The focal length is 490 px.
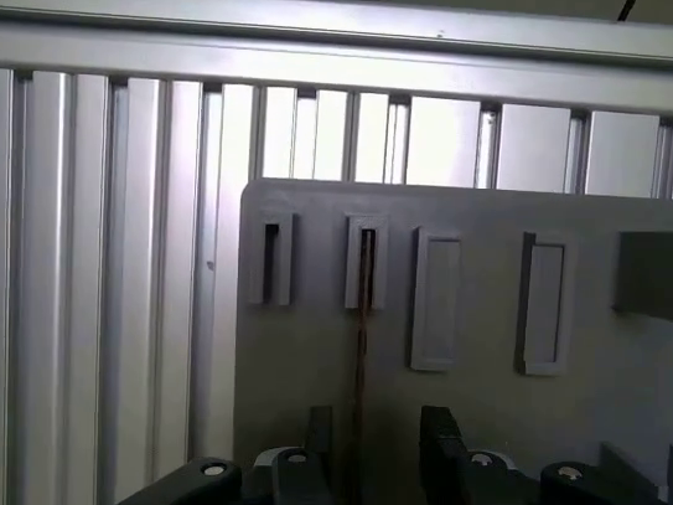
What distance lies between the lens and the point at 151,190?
20.8 cm

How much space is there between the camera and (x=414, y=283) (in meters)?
0.20

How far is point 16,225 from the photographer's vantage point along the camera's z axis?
0.21 m

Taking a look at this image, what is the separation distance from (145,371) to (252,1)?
0.16 m

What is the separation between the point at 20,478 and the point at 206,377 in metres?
0.09

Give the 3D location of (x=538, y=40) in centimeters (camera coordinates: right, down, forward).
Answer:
(8.5, -9.0, 20.9)

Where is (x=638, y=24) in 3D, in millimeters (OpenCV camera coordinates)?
(129, -97, 211)

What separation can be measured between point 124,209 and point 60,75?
61 millimetres

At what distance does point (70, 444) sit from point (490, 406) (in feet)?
0.60

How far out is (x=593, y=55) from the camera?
0.691 feet

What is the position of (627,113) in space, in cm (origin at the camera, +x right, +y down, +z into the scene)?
(12.6, -6.0, 21.2)

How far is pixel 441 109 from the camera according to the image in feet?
0.69

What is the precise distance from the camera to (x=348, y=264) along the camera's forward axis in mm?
192

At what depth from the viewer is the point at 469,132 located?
21.0 centimetres

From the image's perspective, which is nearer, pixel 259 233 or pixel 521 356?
pixel 259 233

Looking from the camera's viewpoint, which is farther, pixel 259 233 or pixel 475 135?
pixel 475 135

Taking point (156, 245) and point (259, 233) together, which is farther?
point (156, 245)

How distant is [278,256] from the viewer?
0.610 feet

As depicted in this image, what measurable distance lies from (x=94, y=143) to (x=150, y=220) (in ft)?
0.13

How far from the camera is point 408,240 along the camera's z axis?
7.87 inches

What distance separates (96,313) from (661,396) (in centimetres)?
24.8
